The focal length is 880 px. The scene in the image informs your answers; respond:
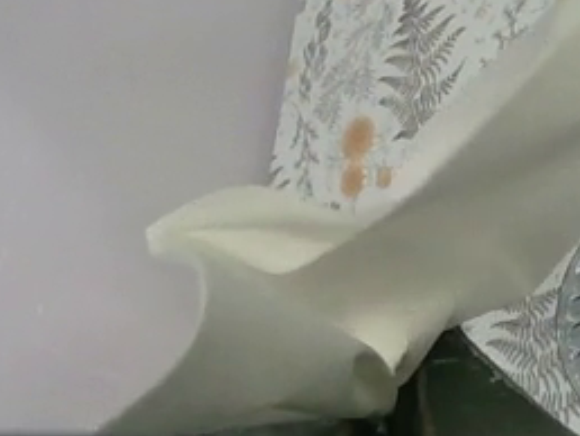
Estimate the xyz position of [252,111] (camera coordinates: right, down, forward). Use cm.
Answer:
(-3.5, -10.7, 88.9)

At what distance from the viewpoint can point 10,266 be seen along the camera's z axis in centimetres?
72.9

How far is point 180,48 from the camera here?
0.841m

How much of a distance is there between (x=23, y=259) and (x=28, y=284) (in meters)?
0.020

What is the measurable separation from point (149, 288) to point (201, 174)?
11.9 centimetres

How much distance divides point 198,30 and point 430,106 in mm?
253

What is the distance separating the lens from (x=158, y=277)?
81.1 centimetres

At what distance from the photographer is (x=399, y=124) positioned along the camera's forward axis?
2.493ft

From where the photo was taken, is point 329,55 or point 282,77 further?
point 282,77

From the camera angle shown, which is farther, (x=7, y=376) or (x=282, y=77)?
(x=282, y=77)

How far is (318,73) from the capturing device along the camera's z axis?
86.4 cm

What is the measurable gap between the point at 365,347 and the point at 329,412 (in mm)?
15

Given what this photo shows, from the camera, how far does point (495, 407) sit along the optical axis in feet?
0.279

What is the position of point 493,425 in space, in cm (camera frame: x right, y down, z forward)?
(1.9, 1.9, 8.0)

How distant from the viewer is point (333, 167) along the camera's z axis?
2.661 feet

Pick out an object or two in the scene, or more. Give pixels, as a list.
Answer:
- filter (414, 201)

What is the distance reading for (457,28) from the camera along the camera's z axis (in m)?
0.734
